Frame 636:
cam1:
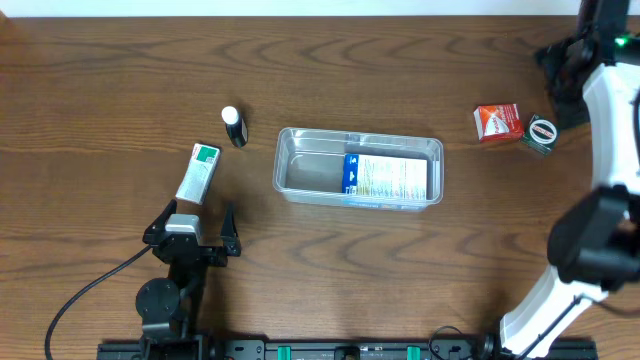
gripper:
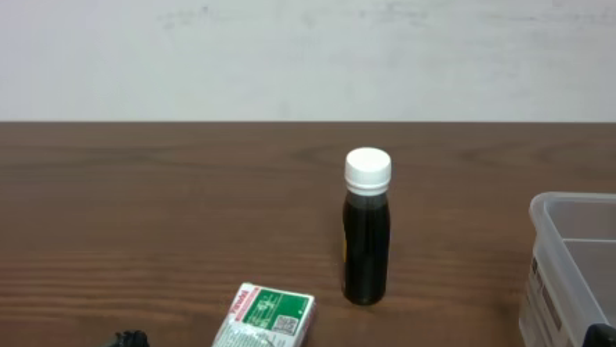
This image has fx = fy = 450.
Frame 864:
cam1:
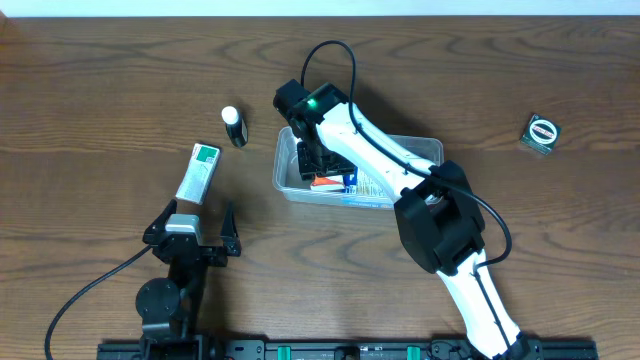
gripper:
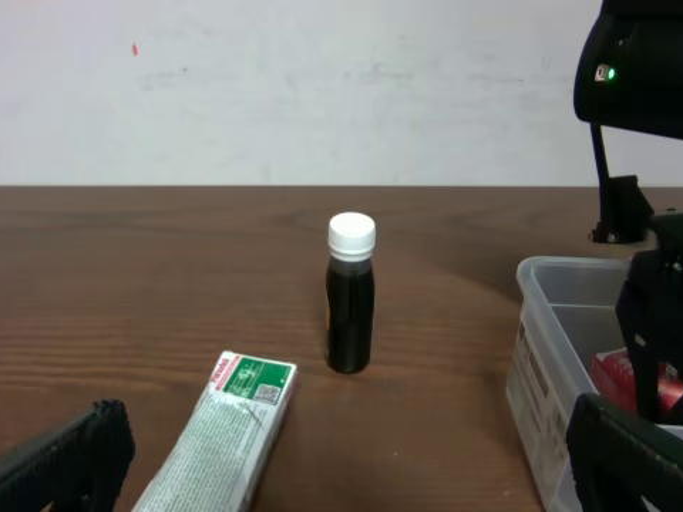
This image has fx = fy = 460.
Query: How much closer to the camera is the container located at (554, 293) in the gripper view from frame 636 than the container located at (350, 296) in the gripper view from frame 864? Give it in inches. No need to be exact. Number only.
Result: 3
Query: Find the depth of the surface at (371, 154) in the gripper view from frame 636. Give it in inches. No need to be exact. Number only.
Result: 12
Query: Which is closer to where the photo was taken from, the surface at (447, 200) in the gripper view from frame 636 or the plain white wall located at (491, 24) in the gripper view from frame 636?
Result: surface at (447, 200) in the gripper view from frame 636
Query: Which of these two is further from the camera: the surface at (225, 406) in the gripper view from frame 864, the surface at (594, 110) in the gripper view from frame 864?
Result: surface at (225, 406) in the gripper view from frame 864
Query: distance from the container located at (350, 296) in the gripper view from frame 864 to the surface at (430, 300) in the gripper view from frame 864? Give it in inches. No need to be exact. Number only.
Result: 5
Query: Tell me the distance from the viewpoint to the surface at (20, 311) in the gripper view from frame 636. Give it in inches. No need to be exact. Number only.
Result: 13
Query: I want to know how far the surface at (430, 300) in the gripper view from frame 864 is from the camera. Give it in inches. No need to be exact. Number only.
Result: 16
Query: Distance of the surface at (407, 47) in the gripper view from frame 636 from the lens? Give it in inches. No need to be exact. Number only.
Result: 22
